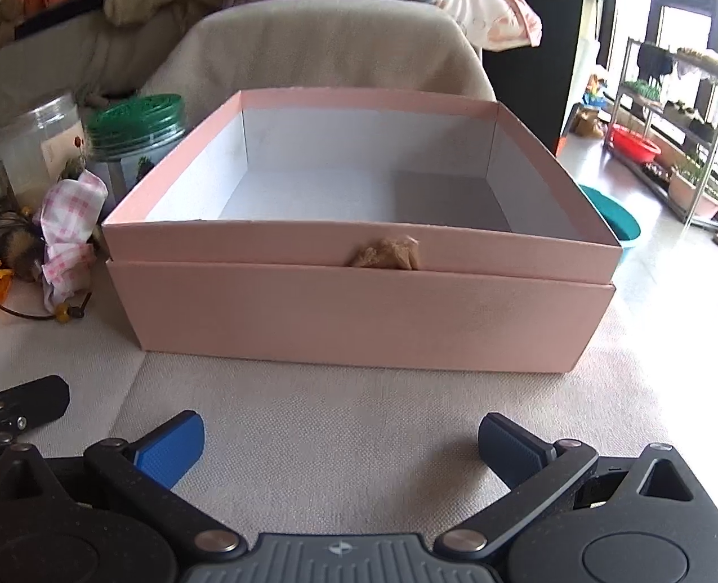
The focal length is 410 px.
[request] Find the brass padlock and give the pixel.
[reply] brass padlock not found
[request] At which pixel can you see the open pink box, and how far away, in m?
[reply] [363, 299], 0.15 m
